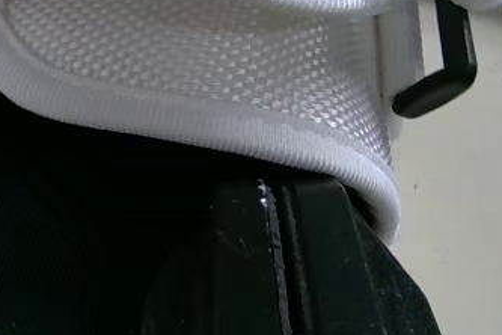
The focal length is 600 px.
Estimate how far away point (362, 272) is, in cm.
6.2
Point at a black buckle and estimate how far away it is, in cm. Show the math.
Pixel: (443, 85)
Endpoints: (425, 113), (464, 9)
Size in pixels = √((464 − 425)² + (113 − 9)²) = 111 px
Real size ≈ 1.7 cm
Depth = focal length × real size / size in pixels = 600 × 1.7 / 111 = 9.2 cm
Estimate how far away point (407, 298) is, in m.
0.06
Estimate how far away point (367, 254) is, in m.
0.07
